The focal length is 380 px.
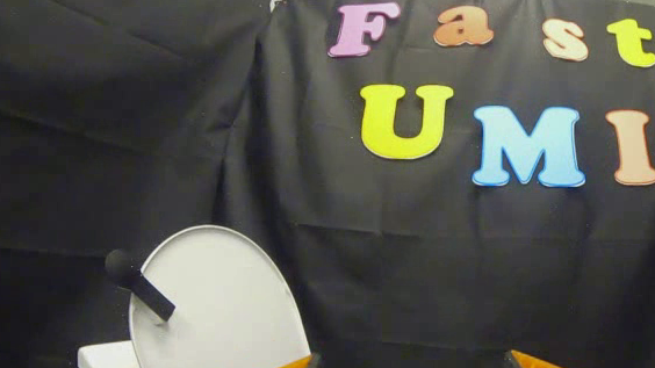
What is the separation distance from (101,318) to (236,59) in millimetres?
1113

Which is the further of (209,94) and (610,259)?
(209,94)

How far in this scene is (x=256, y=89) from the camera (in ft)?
4.567

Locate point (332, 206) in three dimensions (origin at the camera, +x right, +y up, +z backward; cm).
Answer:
(1.5, -8.0, -121.1)

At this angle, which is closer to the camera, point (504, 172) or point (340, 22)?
point (504, 172)

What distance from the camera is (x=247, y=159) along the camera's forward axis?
1338 mm

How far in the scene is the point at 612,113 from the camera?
97.1cm

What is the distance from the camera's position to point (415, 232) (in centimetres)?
111.6

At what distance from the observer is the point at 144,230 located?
108.3cm

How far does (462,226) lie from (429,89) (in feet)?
1.739

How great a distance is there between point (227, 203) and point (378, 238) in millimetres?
542

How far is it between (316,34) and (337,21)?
103mm

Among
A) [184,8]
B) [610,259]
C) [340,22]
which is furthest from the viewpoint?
[340,22]

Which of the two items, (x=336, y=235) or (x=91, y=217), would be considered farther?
(x=336, y=235)

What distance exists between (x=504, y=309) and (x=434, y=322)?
21.7cm

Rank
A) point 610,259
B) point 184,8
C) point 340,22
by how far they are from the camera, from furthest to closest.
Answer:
point 340,22, point 184,8, point 610,259

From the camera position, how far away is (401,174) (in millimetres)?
1165

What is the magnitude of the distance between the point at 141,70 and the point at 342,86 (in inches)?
27.11

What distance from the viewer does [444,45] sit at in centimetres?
121.6

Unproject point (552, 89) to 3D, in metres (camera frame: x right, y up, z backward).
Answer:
(0.717, 0.369, -1.056)

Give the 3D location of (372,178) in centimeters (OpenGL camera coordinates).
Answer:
(13.9, 2.1, -119.2)

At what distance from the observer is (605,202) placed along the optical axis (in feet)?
3.060

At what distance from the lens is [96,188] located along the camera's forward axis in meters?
0.955
